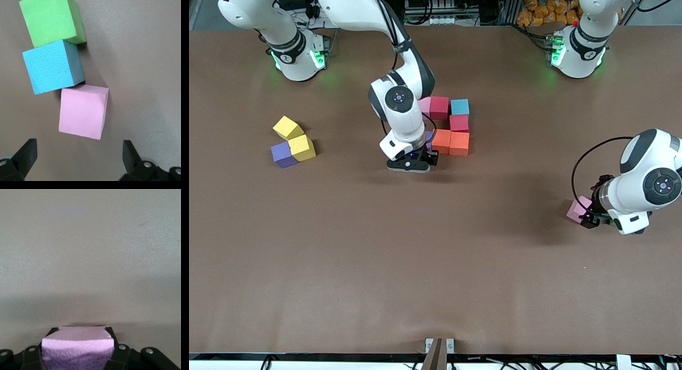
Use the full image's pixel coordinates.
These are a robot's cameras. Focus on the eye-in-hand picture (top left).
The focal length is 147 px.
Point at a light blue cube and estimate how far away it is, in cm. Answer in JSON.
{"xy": [51, 66], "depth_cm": 18.8}
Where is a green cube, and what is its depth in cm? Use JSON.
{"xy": [51, 21], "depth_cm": 17.8}
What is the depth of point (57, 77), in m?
0.190
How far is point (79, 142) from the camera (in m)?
0.271
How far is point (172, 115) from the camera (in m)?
0.231
